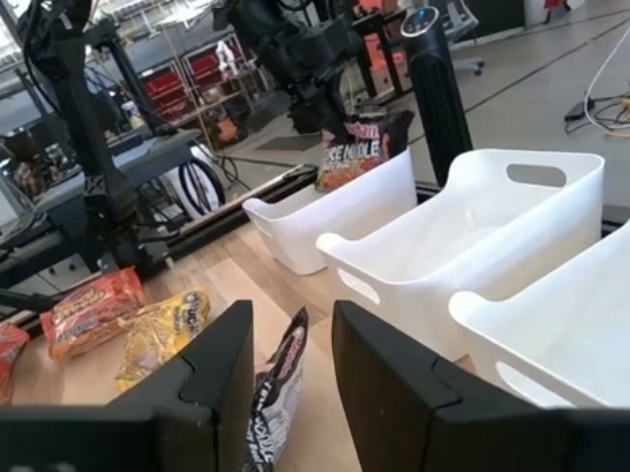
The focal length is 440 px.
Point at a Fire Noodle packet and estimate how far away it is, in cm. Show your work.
Position in the image: (78, 324)
Edge pixels: (47, 338), (141, 289)
Span in the image = sqrt((141 - 47)**2 + (338 - 289)**2) = 106 px
Physical span ~ 13.8 cm
Distance = focal length * physical span / span in the image = 440 * 13.8 / 106 = 57.3 cm
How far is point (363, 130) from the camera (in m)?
0.54
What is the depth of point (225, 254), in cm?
66.0
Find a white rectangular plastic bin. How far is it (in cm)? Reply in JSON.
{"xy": [574, 344], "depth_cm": 27.7}
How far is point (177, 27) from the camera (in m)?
4.90
